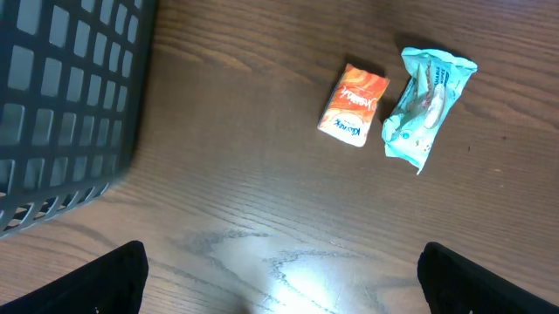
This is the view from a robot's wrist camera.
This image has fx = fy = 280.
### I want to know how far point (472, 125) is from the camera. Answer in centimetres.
Around 30.6 centimetres

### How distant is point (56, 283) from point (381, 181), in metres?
Around 0.301 metres

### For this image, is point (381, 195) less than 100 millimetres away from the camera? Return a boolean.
False

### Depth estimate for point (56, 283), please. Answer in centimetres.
Around 6.5 centimetres

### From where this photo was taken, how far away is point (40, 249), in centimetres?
Around 36.0 centimetres

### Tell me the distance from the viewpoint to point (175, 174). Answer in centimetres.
Around 34.1 centimetres

